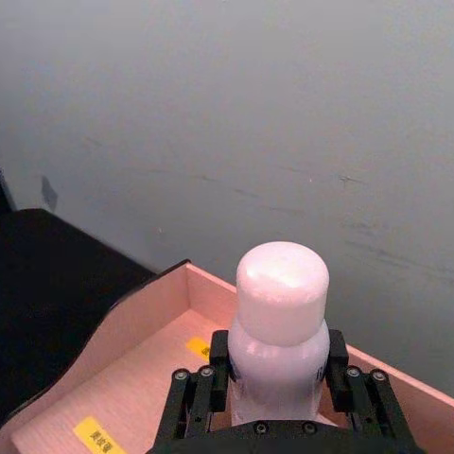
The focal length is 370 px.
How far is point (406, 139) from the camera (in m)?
0.27
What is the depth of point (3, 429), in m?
0.26
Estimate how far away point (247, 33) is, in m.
0.32
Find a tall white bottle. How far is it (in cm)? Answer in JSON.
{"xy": [277, 335], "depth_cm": 13.0}
